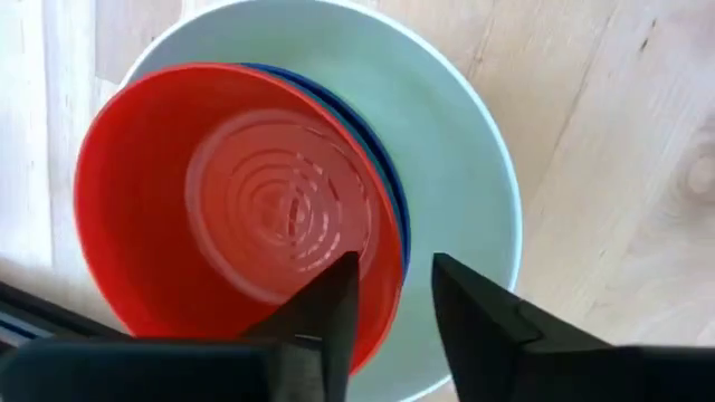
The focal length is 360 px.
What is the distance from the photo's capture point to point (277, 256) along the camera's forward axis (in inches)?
5.83

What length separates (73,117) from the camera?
0.205 metres

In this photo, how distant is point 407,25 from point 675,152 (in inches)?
4.95

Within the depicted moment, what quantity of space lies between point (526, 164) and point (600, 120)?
34mm

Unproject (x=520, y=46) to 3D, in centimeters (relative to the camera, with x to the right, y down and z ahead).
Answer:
(6.7, -6.7, 15.1)

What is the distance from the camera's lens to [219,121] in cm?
12.7

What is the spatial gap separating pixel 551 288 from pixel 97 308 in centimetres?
28.2

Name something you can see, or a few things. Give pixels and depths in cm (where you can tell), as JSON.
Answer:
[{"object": "blue bowl", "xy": [385, 168]}, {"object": "white bowl", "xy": [469, 168], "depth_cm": 15.8}, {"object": "red bowl", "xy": [240, 212], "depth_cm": 14.4}]

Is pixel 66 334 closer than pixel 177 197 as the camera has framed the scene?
No

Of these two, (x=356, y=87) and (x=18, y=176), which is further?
(x=18, y=176)

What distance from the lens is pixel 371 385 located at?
15.9 cm

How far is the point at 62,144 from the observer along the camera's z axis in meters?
0.211

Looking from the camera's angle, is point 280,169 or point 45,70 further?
point 45,70

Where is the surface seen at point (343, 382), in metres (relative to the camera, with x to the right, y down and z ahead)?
(-0.004, 0.039, 0.079)

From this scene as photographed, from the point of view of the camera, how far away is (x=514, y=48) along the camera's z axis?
152 mm

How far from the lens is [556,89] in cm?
15.3

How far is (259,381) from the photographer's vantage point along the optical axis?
0.036 m

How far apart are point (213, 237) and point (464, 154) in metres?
0.111
